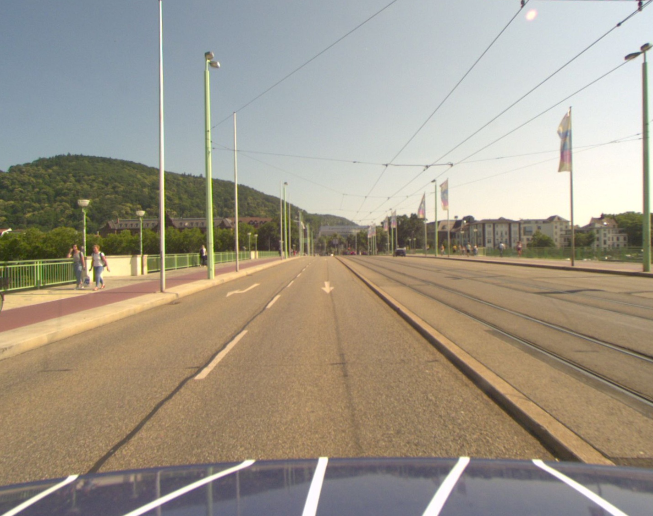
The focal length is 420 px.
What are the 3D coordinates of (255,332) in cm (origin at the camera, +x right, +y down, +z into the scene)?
(-145, 150, 842)

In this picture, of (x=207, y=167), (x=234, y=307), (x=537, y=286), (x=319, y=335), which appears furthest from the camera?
(x=207, y=167)

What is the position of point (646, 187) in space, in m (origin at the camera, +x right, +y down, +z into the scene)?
(15.19, -3.38, 19.88)

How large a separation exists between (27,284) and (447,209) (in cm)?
4627

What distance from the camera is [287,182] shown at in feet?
189

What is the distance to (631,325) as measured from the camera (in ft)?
26.1

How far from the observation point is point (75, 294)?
14338mm

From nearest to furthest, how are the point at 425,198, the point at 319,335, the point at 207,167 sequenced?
the point at 319,335, the point at 207,167, the point at 425,198

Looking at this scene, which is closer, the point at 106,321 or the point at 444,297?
the point at 106,321

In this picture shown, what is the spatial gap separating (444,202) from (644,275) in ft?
110

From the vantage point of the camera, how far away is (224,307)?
12.3 meters

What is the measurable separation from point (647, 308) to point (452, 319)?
4802 mm

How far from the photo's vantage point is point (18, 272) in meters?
13.7

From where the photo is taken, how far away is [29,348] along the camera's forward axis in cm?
692

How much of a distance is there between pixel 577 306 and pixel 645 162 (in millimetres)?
14340

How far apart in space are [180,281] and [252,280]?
12.5ft

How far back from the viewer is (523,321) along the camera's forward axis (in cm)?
856

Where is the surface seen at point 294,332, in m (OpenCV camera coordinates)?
(-0.65, 1.48, 8.31)

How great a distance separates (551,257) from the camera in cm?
3718

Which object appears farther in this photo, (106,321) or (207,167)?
(207,167)

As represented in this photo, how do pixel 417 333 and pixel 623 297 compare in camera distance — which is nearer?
pixel 417 333

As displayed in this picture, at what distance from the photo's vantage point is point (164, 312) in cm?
1173

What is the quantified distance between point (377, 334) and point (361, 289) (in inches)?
312
